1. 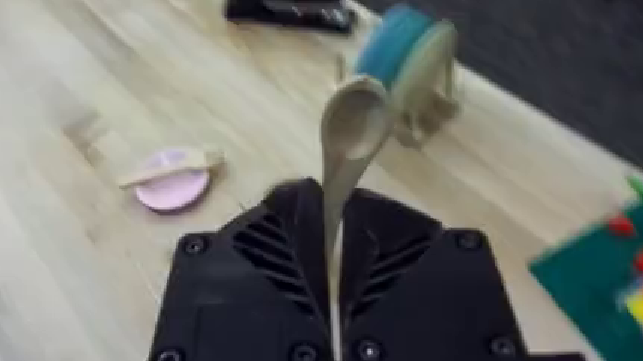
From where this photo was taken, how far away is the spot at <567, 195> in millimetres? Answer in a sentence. Its depth is about 544 mm.
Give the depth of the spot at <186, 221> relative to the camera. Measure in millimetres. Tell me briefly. Looks like 565 mm.
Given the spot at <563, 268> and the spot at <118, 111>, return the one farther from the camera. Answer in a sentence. The spot at <118, 111> is further.
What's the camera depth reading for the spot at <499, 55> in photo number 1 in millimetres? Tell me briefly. Somewhere near 1854 mm.
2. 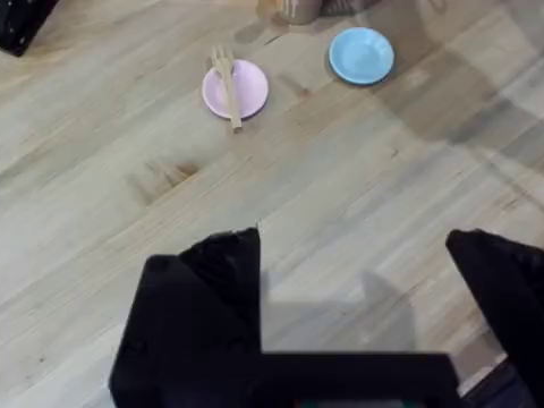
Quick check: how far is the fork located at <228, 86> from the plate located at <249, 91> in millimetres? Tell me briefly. Around 27 mm, point to point.
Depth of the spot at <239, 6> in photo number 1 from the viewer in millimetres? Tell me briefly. Roughly 723 mm from the viewpoint.
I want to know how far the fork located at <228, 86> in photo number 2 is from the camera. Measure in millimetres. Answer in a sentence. It's roughly 500 mm from the lens.
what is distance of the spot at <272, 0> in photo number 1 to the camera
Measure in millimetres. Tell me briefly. Around 707 mm.
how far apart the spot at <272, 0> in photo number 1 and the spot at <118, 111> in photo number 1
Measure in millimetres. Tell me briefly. Approximately 241 mm.
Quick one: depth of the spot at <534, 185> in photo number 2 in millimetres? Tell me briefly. 483 mm.
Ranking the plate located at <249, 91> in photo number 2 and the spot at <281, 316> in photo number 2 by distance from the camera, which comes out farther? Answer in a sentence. It's the plate located at <249, 91> in photo number 2.
